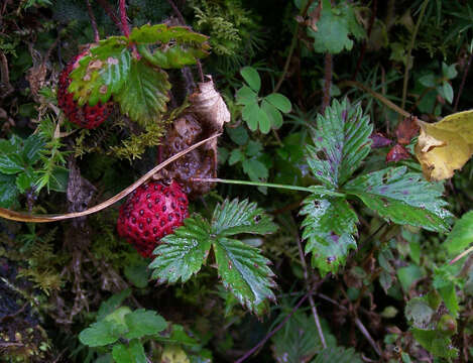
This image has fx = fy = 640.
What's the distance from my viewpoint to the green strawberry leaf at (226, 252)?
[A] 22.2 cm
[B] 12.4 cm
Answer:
B
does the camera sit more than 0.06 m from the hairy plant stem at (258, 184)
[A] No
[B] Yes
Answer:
B
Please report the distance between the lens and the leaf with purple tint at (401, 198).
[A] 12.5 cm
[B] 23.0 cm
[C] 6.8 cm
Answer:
A
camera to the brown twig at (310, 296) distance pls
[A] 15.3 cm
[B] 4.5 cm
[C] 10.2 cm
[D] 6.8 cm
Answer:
A
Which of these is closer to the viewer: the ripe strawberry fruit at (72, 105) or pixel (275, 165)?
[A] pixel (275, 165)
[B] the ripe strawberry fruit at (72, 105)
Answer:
B
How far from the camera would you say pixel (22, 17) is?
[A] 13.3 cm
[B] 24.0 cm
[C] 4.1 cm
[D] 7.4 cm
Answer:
A
